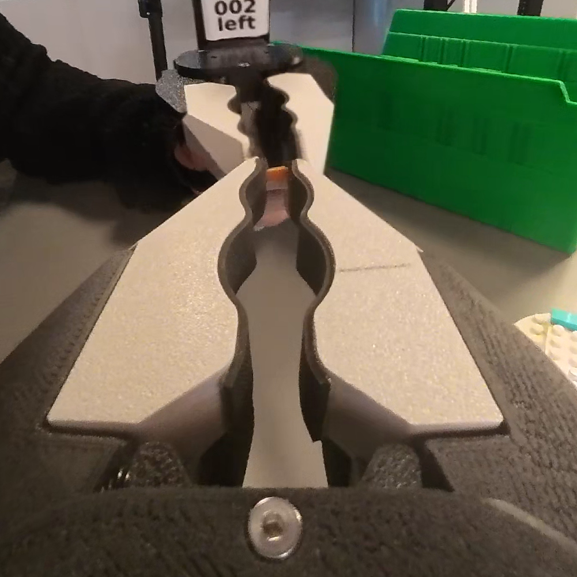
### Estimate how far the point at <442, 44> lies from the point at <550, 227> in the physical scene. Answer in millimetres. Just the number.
274

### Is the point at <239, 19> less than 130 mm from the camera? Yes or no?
No

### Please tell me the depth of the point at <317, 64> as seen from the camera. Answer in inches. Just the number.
9.3

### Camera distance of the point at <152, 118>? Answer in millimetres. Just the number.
321

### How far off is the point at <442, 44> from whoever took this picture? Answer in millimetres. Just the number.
445

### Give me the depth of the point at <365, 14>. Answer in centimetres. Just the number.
254.6

